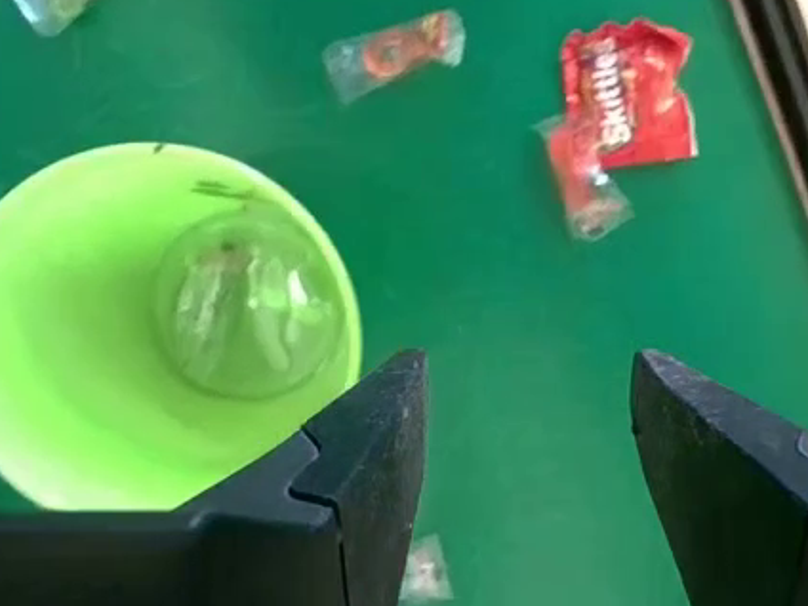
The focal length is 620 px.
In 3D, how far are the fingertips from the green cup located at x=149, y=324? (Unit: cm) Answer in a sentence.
I estimate 29.4 centimeters.
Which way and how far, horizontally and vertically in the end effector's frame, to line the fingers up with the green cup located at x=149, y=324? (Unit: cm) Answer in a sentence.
Shift 19.2 centimeters left and 8.3 centimeters down.
